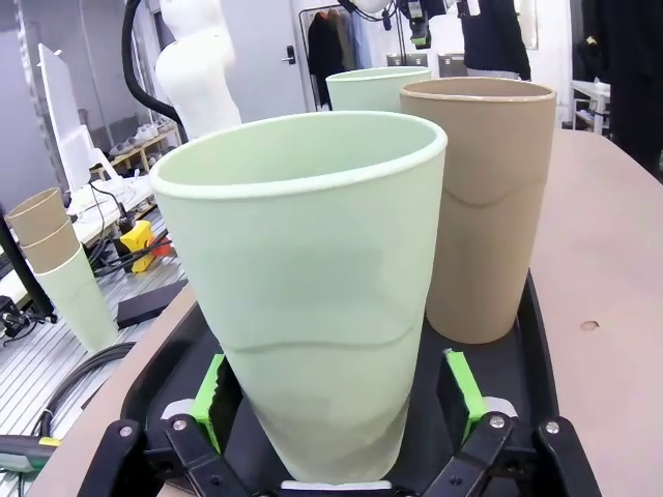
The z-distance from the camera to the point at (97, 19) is 86 in.
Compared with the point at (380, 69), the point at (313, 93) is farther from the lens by 131 in.
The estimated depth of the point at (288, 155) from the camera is 5 in.
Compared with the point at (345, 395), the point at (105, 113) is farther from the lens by 98 in.
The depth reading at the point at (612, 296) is 10 in.
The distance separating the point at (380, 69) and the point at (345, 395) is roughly 12 in.
